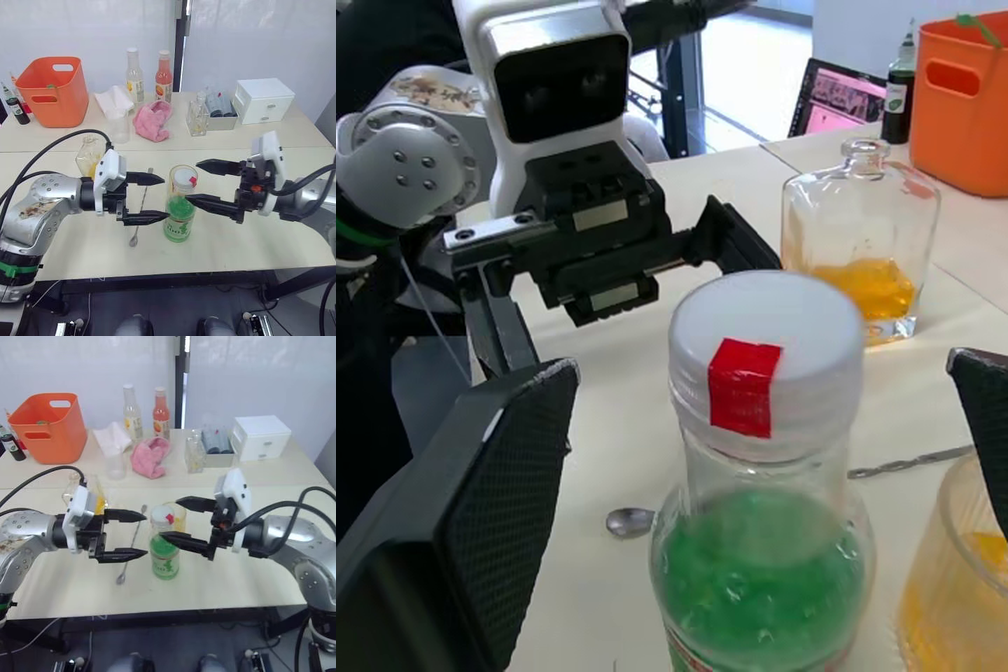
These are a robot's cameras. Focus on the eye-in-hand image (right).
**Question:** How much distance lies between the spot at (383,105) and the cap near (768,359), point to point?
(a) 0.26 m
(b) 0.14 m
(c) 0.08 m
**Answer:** a

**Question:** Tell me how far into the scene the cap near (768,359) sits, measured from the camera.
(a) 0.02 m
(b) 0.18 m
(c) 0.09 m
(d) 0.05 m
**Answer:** c

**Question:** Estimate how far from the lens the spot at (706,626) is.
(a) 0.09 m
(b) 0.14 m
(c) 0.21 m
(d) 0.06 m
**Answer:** b

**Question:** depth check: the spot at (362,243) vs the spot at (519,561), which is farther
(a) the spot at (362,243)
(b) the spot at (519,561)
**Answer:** a

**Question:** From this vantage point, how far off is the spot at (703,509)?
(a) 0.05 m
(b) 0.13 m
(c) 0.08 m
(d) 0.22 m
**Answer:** b

